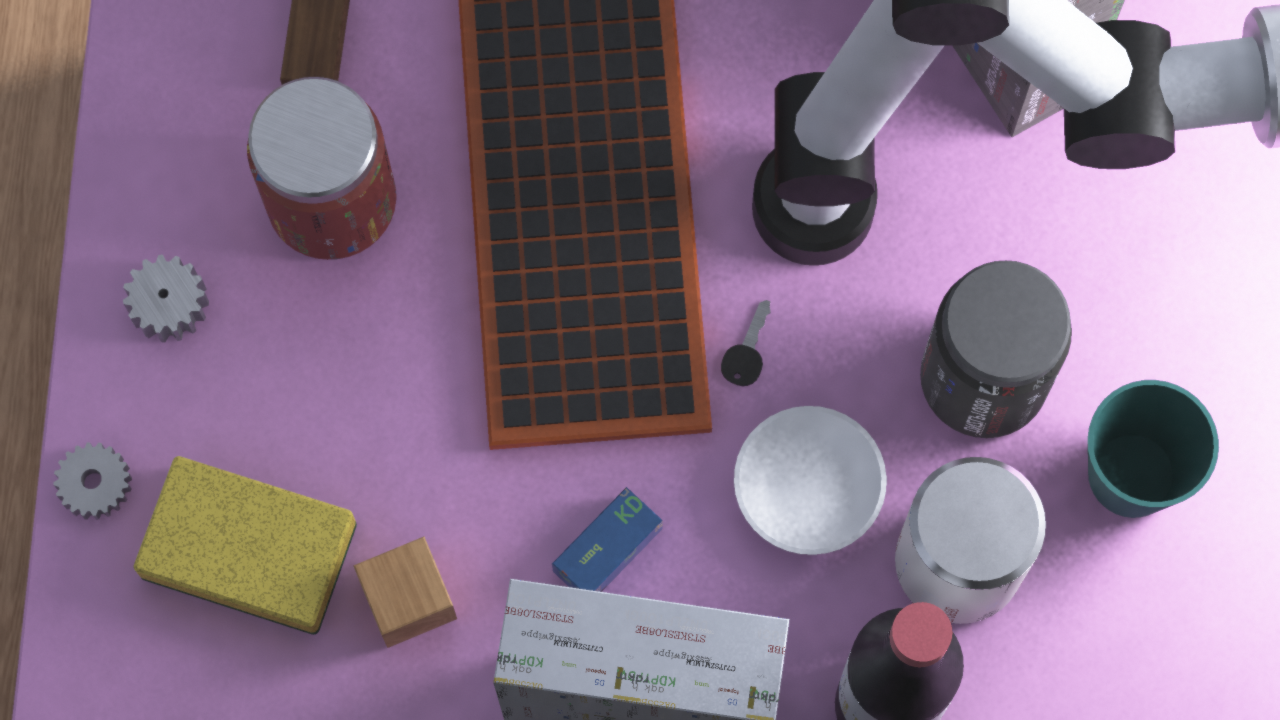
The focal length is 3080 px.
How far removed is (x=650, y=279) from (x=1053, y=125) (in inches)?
10.37

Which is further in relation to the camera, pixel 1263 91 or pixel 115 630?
pixel 115 630

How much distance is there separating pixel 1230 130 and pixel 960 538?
13.62 inches

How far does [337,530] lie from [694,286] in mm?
254

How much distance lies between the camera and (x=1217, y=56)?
5.055 ft

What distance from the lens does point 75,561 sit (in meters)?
1.78

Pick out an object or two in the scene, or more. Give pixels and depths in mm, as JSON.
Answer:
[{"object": "bottle", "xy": [901, 667], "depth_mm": 1563}, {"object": "cup", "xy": [1150, 448], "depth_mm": 1794}]

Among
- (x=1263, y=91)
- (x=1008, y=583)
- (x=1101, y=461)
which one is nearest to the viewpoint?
(x=1263, y=91)

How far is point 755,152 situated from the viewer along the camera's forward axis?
1.85 meters

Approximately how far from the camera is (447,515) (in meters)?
1.79

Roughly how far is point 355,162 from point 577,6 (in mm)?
205

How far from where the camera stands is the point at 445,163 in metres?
1.84

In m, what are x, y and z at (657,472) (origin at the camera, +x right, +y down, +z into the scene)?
(0.010, 0.066, 1.794)

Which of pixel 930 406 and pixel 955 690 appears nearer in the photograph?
pixel 955 690

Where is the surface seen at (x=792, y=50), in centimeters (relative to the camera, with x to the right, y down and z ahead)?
(9.2, -18.7, 186.4)

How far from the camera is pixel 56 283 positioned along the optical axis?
2750mm

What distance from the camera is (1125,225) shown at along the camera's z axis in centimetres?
183.4

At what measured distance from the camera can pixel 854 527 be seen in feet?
5.81
